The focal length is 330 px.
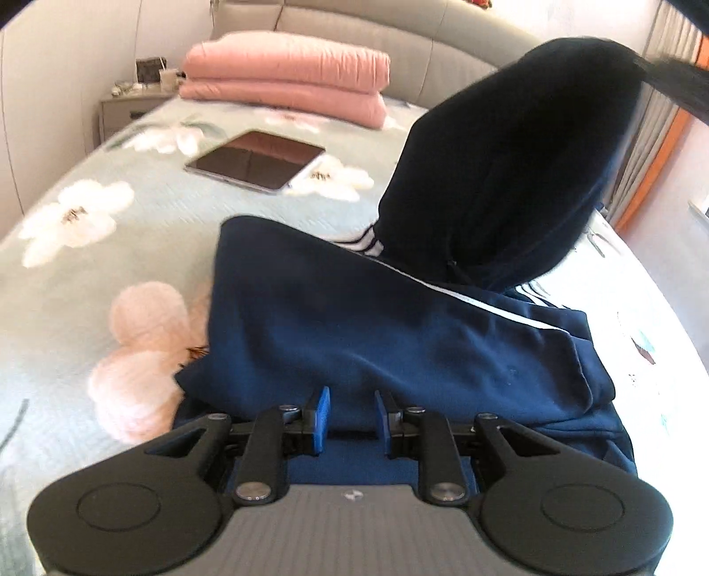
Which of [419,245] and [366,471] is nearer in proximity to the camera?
[366,471]

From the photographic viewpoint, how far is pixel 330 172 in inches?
21.05

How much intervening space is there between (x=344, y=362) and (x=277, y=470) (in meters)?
0.20

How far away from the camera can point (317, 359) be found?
257 millimetres

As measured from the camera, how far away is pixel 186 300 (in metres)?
0.28

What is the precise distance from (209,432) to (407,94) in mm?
1458

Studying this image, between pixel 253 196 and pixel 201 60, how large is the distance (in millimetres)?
591

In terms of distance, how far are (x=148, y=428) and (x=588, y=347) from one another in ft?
1.59

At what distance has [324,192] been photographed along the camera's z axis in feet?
1.58

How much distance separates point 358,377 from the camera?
258mm

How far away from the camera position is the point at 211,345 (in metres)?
0.22

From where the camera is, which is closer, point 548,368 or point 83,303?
point 83,303

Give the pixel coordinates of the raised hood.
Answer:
(509,168)

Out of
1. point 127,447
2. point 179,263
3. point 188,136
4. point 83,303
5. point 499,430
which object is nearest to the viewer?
point 499,430

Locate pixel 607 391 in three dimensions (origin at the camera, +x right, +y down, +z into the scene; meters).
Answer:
(0.305, 0.093, 0.303)

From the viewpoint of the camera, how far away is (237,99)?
2.296ft

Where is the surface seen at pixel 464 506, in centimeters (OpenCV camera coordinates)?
(2.2, 3.8, 5.5)

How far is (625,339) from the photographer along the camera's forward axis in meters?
0.46
